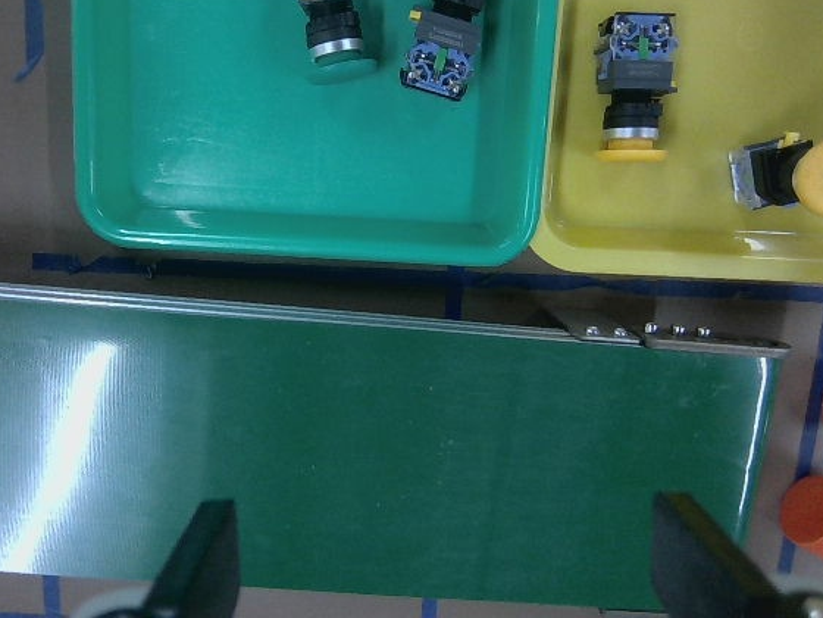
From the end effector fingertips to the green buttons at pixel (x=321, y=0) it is 267 mm.
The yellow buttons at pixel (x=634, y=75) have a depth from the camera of 363 mm.
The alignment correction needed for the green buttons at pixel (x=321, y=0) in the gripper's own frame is 47 mm left and 168 mm up.
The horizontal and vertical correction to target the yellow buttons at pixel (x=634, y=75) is 117 mm right and 135 mm up.
